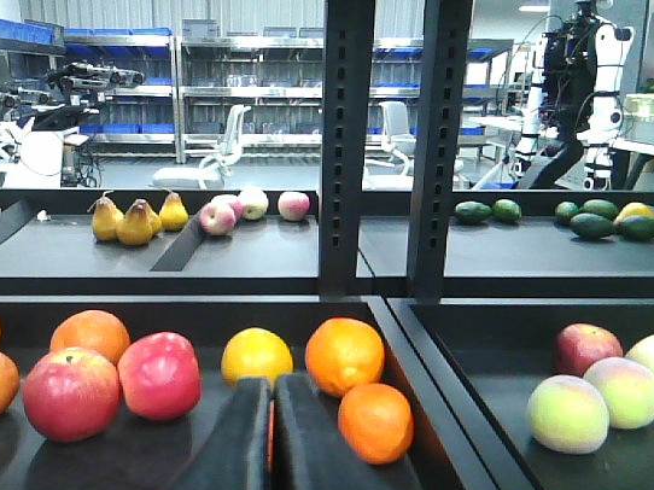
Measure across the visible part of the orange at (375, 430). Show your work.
Physical size ≈ 7.5 cm
Opposite edges: (375, 383), (375, 464)
Apparent size = 464 − 383 = 81 px
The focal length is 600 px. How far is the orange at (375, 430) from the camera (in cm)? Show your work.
Depth = focal length × physical size / apparent size = 600 × 7.5 / 81 = 55.6 cm
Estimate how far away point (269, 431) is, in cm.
9.9
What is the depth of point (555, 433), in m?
0.591
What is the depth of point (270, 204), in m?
1.564
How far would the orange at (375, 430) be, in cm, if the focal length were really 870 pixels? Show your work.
Depth = focal length × physical size / apparent size = 870 × 7.5 / 81 = 80.6 cm
